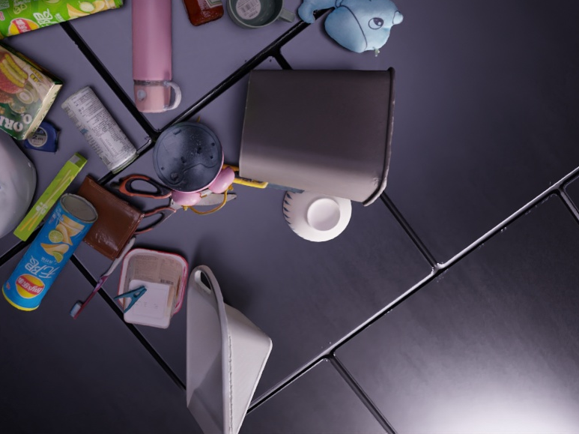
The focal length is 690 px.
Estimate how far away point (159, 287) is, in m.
1.110
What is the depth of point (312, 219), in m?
1.144
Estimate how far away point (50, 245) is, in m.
1.123
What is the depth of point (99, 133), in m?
1.123
